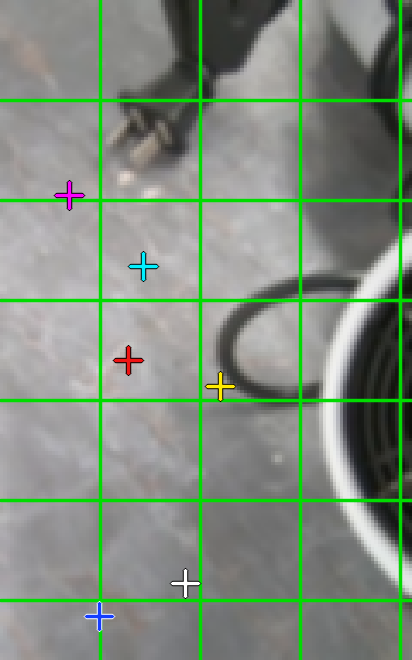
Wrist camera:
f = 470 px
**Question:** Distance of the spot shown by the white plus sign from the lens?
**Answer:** Maybe 5 inches.

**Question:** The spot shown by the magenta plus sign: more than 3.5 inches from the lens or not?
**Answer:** yes

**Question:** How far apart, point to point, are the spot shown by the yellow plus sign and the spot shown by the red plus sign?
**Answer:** approx 1 inch

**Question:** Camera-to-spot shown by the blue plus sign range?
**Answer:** The spot shown by the blue plus sign sits about 5 inches away.

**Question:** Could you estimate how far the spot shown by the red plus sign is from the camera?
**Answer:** That's 6 inches.

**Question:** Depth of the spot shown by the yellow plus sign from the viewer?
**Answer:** I'd say 6 inches.

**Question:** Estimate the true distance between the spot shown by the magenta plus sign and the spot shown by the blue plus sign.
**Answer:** Somewhere around 6 inches.

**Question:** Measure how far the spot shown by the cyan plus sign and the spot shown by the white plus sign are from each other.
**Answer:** roughly 4 inches

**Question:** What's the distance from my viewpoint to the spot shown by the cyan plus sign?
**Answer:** 7 inches, roughly.

